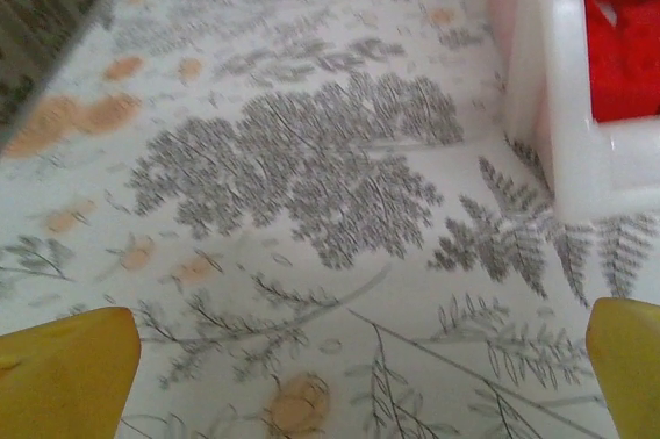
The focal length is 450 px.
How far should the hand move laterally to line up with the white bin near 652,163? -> Right by 8.8 centimetres
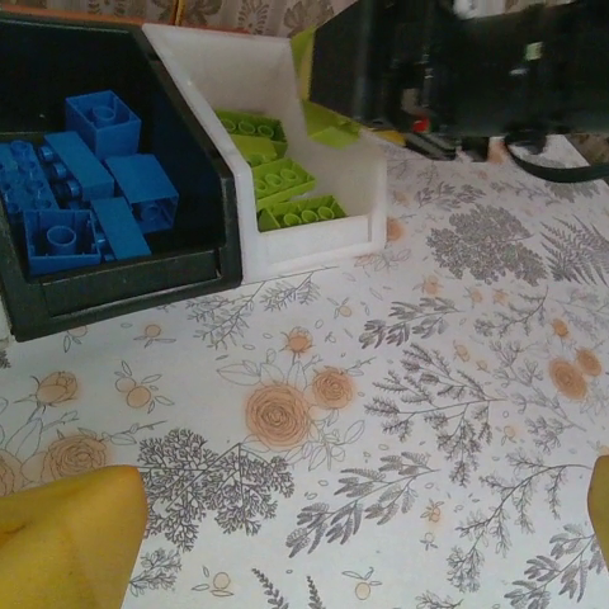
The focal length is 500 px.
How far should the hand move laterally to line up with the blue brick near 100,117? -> Left by 16.8 centimetres
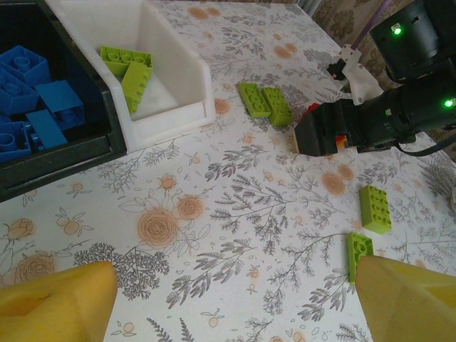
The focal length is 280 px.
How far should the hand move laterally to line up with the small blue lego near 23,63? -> Left by 21.8 centimetres
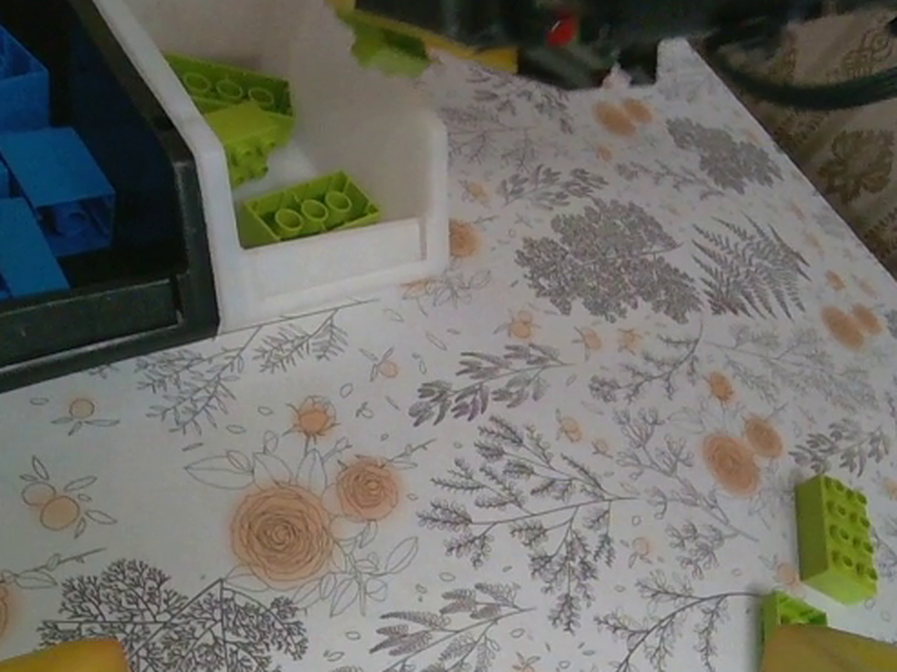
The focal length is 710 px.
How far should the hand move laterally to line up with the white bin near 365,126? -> Left by 3.4 centimetres
